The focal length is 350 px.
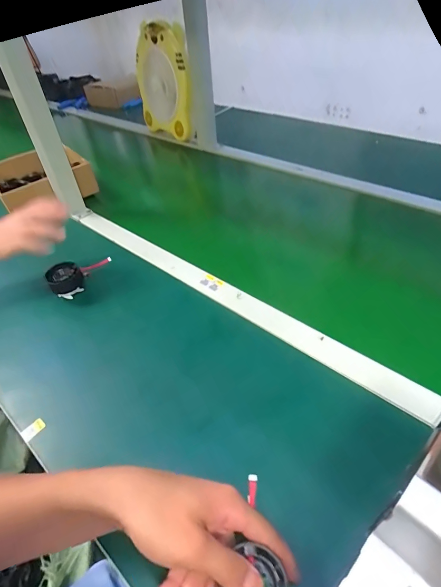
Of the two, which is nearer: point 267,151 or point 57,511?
point 57,511

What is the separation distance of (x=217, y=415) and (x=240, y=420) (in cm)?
2.9

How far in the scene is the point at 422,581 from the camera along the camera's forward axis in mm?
222

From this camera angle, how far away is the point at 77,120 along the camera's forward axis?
1.233 m

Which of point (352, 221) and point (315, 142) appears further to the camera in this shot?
point (352, 221)

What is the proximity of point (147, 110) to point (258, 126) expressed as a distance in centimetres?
33.8

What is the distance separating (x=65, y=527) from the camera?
275mm

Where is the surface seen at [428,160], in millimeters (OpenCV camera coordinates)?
(583, -373, 974)

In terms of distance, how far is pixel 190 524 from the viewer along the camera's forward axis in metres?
0.249

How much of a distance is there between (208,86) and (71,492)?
37.06 inches

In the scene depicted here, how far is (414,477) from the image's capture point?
208 mm

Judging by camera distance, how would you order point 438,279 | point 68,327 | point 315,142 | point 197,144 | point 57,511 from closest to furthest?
point 57,511, point 68,327, point 197,144, point 315,142, point 438,279

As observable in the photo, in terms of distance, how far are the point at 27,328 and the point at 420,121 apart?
6.001 ft

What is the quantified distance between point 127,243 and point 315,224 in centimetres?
140.5

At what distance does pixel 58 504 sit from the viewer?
0.880ft

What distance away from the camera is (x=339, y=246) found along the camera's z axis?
1.840 metres

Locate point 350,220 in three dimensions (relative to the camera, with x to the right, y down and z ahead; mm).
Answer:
(678, -381, 1811)

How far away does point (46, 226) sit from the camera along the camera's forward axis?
0.500m

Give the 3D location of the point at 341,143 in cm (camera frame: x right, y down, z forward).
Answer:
(38.6, -47.8, 110.7)

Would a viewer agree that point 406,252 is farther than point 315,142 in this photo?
Yes

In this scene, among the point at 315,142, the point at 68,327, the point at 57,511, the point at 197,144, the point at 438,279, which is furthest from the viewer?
the point at 438,279

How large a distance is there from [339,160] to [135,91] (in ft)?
2.285

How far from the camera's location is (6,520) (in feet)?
0.899
